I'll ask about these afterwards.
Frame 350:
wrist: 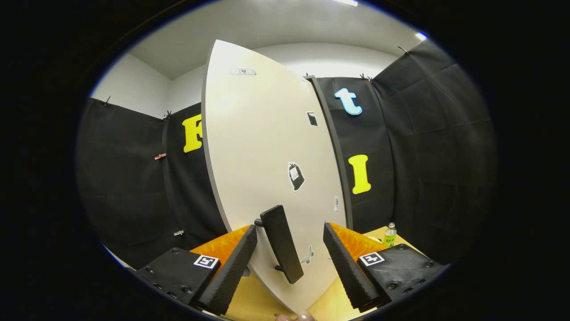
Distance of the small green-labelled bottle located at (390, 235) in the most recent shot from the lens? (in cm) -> 48.7
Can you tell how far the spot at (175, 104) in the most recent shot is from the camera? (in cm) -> 93.4
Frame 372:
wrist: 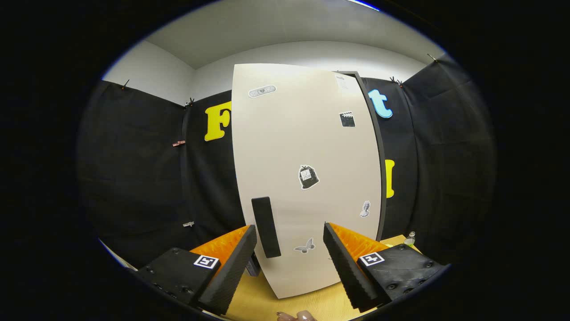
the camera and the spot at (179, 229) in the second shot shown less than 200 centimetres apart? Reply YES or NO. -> YES
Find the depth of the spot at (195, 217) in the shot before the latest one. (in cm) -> 82.4
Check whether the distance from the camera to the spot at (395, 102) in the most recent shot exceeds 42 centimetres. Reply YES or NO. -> YES
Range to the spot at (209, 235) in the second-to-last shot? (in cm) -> 81.8
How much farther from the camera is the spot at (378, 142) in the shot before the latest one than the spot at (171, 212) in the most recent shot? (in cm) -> 21.4
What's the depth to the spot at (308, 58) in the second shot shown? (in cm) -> 90.2
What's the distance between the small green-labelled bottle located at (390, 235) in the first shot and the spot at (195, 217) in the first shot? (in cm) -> 118.7
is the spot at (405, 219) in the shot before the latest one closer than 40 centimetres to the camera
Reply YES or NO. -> NO
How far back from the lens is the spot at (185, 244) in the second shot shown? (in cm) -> 71.1
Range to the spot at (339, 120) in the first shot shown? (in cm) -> 94.4
